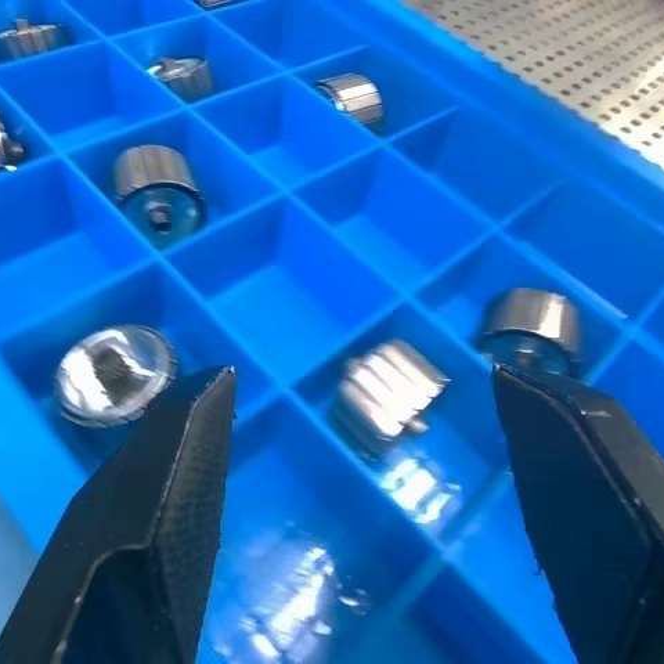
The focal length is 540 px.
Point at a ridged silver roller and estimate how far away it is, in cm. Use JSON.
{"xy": [354, 96], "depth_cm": 23.4}
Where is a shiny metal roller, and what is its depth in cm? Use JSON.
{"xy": [533, 331], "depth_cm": 17.6}
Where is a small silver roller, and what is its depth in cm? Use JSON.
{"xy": [25, 40], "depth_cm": 23.3}
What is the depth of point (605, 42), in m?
0.40
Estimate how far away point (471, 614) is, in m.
0.13
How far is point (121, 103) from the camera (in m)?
0.24
